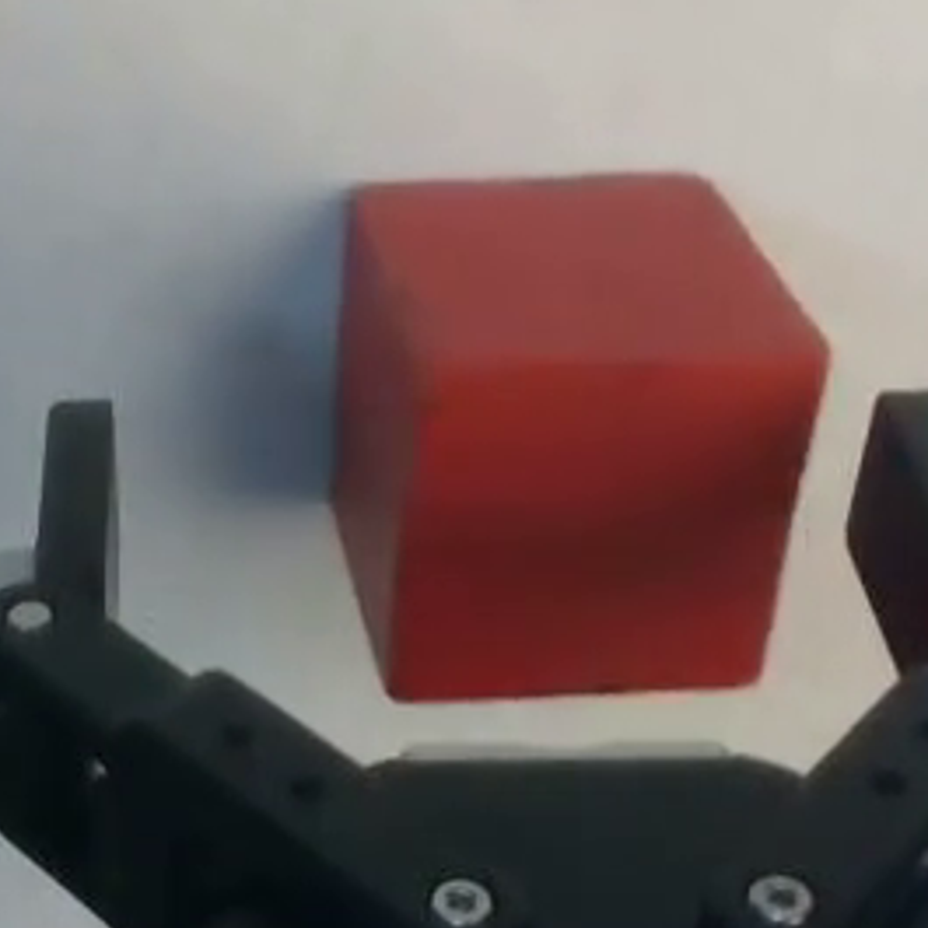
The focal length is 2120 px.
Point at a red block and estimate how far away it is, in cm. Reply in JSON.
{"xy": [572, 432], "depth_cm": 24.5}
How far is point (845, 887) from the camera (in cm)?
13.4
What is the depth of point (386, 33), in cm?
26.7
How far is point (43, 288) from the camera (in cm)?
28.3
